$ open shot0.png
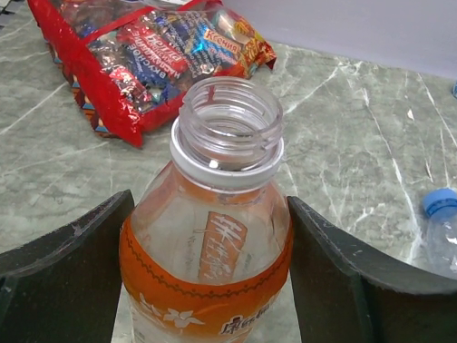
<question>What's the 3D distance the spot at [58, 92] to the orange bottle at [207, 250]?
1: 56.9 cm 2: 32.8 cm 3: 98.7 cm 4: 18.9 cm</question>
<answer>2</answer>
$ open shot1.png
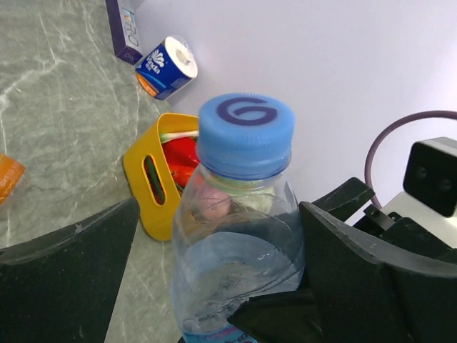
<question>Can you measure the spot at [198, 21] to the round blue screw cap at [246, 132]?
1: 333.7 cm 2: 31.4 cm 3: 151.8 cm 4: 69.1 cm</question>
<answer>4</answer>
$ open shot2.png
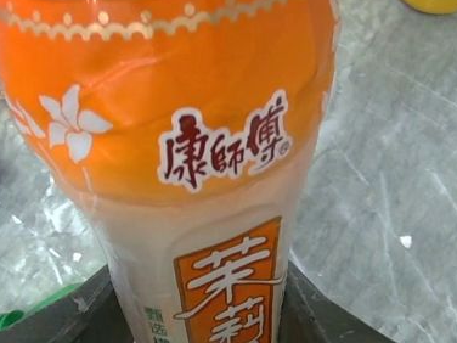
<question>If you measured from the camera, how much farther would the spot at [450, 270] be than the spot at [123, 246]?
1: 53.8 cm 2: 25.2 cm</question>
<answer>2</answer>
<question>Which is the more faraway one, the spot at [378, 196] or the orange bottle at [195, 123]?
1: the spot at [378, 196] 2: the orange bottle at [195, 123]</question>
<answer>1</answer>
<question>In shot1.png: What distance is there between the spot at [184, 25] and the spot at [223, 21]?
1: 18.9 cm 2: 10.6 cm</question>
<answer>2</answer>
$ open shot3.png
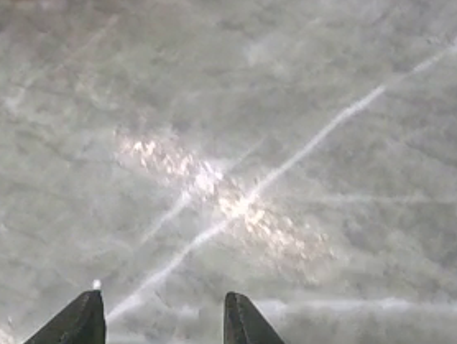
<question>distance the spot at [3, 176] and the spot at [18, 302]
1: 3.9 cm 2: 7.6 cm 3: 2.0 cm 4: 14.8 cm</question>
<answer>1</answer>
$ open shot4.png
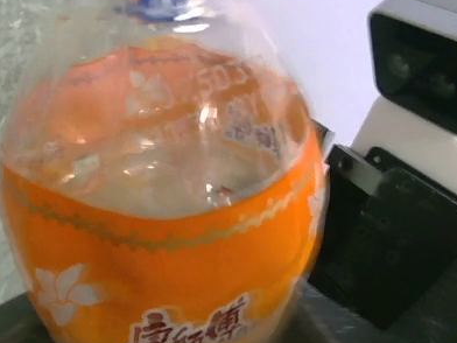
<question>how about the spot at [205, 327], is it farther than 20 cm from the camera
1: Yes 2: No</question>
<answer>2</answer>
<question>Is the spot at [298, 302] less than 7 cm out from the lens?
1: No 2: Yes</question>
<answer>1</answer>
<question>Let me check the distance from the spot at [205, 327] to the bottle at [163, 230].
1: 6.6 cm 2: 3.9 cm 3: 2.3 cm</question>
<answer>3</answer>
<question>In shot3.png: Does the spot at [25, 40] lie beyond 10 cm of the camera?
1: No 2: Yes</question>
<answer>2</answer>
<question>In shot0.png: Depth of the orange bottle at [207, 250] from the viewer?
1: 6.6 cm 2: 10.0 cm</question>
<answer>2</answer>
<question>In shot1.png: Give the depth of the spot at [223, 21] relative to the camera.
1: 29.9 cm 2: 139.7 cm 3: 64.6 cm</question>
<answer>3</answer>
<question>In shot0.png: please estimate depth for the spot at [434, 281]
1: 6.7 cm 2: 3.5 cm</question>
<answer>1</answer>
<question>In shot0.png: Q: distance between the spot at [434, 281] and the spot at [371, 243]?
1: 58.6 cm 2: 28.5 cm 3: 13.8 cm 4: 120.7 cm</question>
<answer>2</answer>
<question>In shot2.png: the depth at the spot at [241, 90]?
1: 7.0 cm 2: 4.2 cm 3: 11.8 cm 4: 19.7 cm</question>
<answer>1</answer>
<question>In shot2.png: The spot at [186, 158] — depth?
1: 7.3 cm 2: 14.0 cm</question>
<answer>1</answer>
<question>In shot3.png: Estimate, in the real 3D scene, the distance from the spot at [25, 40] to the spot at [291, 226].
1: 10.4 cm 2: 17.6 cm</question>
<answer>1</answer>
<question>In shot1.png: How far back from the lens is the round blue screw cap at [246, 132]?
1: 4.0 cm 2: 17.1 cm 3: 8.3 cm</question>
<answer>3</answer>
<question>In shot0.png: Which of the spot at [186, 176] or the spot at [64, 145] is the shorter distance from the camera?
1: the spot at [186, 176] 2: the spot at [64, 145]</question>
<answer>1</answer>
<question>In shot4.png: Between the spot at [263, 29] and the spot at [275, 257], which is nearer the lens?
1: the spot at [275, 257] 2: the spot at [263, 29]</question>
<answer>1</answer>
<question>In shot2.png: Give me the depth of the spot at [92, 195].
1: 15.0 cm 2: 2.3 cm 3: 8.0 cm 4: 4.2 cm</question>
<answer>3</answer>
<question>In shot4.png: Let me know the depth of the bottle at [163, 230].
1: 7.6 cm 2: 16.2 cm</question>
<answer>1</answer>
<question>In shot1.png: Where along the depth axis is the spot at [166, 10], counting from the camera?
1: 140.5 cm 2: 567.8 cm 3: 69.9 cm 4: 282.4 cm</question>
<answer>3</answer>
